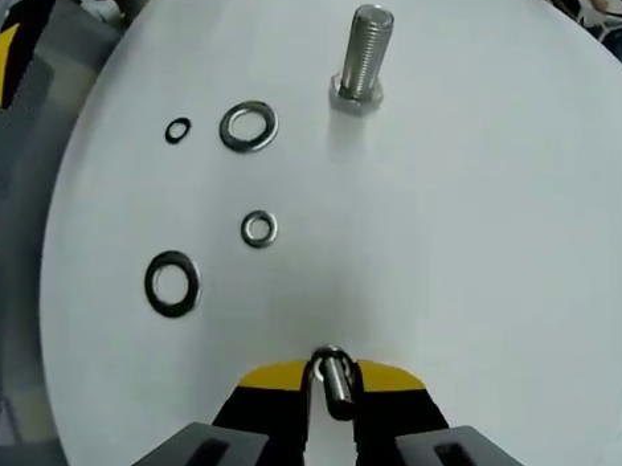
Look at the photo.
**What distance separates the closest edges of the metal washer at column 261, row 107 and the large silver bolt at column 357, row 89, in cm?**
3.4

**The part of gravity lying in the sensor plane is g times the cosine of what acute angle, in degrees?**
79

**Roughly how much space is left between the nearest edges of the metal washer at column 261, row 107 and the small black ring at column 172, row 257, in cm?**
6.3

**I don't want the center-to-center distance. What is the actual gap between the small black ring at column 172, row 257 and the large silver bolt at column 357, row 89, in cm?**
11.9

